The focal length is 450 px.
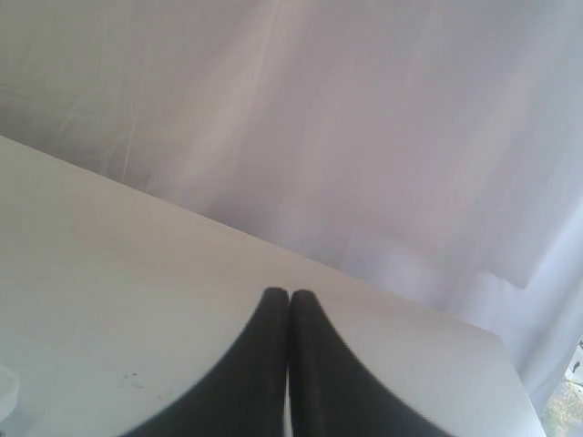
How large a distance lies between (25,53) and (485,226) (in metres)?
0.955

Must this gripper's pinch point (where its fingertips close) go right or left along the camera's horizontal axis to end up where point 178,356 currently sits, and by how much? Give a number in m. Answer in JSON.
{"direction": "left", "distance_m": 0.114}

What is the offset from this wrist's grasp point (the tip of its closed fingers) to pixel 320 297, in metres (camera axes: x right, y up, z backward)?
(0.047, -0.120, -0.582)

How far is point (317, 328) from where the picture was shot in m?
0.094

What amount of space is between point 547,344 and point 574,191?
296 mm

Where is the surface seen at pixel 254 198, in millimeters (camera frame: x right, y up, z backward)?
(-70, 4, -867)

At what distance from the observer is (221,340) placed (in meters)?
0.511

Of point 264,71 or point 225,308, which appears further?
point 264,71

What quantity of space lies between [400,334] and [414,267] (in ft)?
0.593

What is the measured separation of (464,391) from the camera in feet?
1.917

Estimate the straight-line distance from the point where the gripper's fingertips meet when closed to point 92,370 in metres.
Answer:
0.357

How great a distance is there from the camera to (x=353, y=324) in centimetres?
65.5

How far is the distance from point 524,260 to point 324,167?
0.376 meters

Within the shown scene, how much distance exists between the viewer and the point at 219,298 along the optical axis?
23.63 inches

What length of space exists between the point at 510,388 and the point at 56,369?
1.889 ft

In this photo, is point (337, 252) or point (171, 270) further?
point (337, 252)

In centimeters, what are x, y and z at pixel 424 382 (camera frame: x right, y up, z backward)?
(16.9, -23.1, -57.1)

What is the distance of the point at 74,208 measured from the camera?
718 mm

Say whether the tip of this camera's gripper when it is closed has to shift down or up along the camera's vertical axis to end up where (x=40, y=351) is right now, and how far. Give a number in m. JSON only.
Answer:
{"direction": "down", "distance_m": 0.104}

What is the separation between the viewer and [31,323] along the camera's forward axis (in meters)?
0.436

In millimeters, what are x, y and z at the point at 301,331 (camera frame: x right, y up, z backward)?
(2, -27, -92)

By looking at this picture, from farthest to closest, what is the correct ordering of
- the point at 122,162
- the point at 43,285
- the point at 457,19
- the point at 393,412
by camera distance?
1. the point at 122,162
2. the point at 457,19
3. the point at 43,285
4. the point at 393,412

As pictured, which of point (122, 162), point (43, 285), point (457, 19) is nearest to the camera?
point (43, 285)

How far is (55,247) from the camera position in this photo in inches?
23.07

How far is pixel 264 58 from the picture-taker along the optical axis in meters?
0.774

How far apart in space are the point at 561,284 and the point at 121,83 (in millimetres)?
884

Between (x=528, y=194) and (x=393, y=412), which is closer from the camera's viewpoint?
(x=393, y=412)
